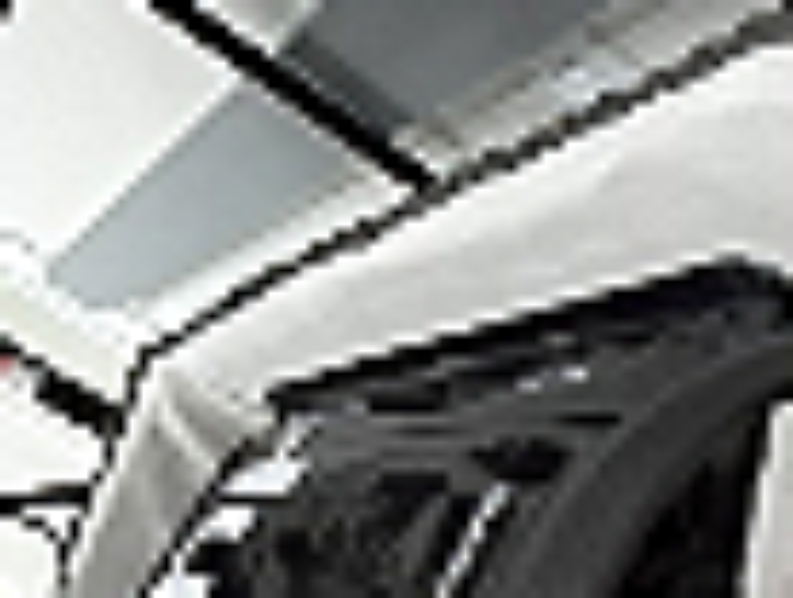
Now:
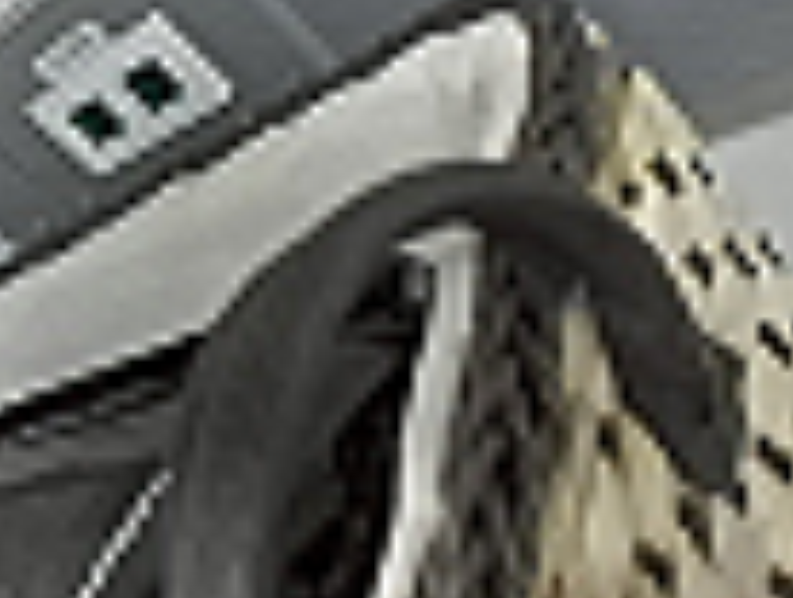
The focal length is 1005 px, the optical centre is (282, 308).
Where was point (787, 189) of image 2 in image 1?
out of view
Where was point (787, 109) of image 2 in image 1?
out of view
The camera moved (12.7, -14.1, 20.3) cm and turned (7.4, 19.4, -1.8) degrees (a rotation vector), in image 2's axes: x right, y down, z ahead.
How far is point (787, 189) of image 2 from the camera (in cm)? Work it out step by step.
Same point in image 1: out of view, so can't triangulate
Depth by eye ≈ 32.2 cm
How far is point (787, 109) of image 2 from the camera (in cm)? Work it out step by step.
Same point in image 1: out of view, so can't triangulate
Depth by eye ≈ 30.1 cm
